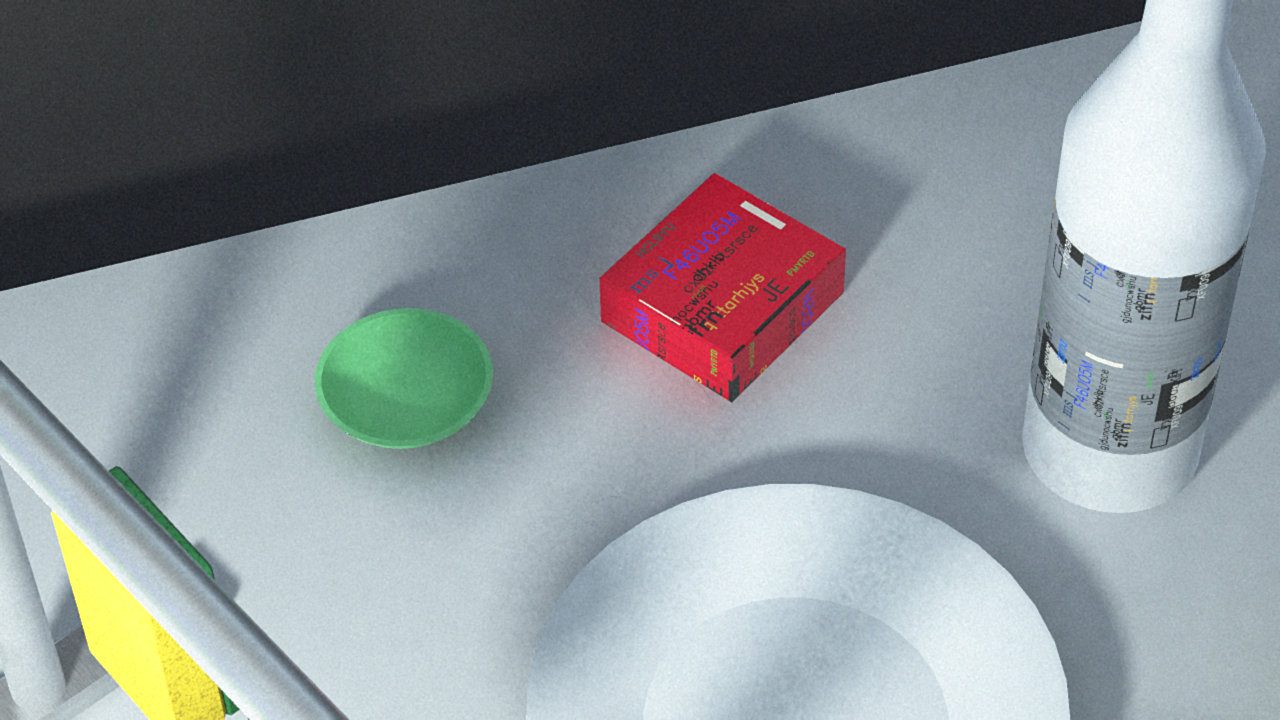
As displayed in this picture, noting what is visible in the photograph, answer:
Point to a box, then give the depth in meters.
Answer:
[722,286], 1.265 meters

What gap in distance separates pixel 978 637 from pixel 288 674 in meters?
0.37

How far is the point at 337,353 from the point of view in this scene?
1.26 m

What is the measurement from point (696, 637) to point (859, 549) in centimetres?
7.8

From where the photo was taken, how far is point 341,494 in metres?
1.24

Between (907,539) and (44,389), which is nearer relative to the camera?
(907,539)

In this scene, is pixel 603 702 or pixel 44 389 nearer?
pixel 603 702

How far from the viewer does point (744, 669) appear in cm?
117.0

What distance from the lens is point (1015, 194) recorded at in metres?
1.34

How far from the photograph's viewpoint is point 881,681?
3.824ft

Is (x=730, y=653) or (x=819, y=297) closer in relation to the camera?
(x=730, y=653)

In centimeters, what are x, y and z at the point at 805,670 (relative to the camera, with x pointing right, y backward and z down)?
(6.7, -116.9, 12.5)

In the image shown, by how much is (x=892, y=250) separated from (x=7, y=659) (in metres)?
0.44

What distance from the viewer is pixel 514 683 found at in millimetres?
1172

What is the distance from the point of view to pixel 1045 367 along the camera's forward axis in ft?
3.89

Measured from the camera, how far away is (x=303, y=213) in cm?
148.6

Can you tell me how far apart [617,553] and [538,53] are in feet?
1.16

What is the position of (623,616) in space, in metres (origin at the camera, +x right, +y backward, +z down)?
(-0.007, -1.177, 0.104)
